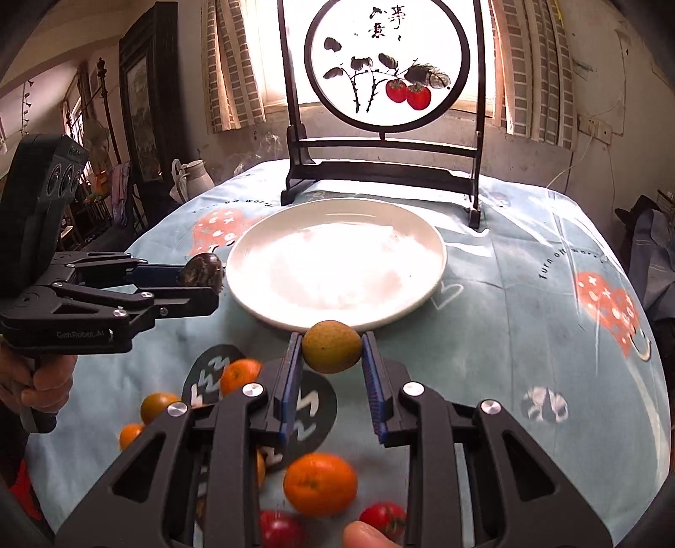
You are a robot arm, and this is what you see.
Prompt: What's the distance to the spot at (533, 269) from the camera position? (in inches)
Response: About 10.2 in from the camera.

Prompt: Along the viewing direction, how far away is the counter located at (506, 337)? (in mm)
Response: Approximately 200 mm.

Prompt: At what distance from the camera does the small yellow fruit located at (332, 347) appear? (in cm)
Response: 10.6 cm from the camera.

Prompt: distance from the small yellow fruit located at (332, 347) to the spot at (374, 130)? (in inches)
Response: I'd say 16.4 in.

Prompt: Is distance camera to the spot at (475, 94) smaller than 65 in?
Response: yes

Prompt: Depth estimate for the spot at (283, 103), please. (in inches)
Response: 39.1 in.

